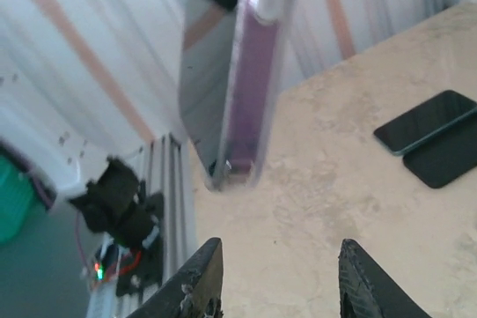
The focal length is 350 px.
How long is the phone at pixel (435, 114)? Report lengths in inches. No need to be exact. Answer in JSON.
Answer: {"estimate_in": 6}
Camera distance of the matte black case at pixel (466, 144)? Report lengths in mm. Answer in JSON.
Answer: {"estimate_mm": 460}
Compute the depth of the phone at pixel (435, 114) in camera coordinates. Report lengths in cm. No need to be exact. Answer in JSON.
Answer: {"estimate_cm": 52}
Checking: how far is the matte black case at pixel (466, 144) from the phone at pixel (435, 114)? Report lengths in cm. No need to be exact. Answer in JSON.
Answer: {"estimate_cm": 7}
